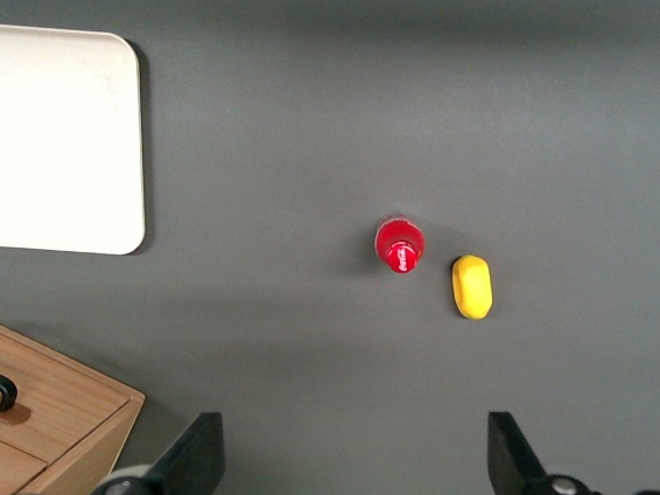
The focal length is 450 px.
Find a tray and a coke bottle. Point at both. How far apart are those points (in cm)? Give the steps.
Tray: pixel (64, 138), depth ≈ 55.6 cm
Coke bottle: pixel (399, 246), depth ≈ 39.7 cm
Difference across the image ≈ 43.5 cm
Depth difference = 55.6 − 39.7 = 15.9 cm
Distance = √(difference across the image² + depth difference²) = √(43.5² + 15.9²) = 46.3 cm
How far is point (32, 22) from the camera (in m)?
0.53
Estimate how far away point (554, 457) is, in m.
0.64
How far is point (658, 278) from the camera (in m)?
0.58
